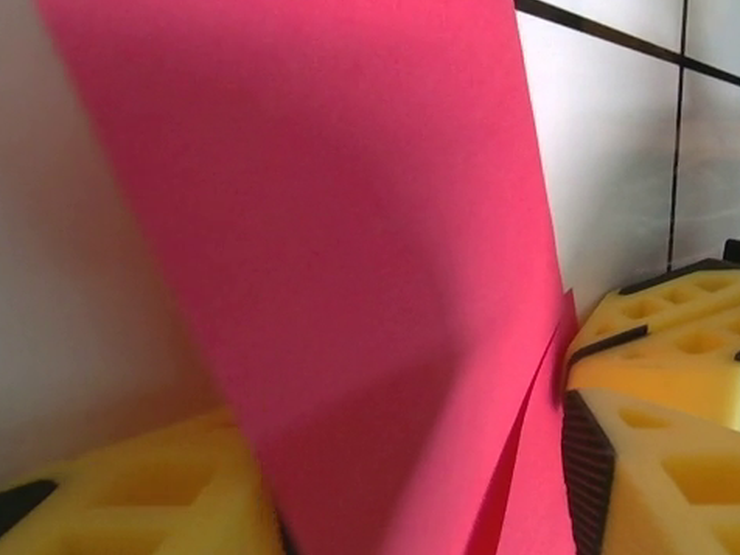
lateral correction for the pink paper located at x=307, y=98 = left
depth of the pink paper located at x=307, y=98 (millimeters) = 81
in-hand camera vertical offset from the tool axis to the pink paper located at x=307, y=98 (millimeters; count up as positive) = 47
